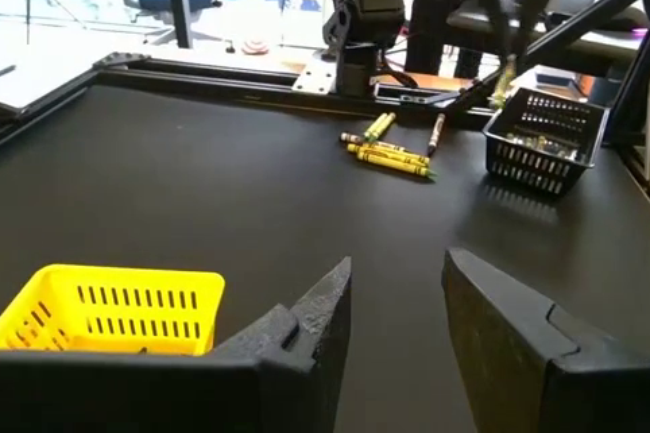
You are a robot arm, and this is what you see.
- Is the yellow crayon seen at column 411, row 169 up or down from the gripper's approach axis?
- down
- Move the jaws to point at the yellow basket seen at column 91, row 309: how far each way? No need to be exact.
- left: 175 mm, down: 108 mm
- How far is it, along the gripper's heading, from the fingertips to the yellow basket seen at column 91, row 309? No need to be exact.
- 138 mm
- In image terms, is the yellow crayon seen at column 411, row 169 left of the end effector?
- nope
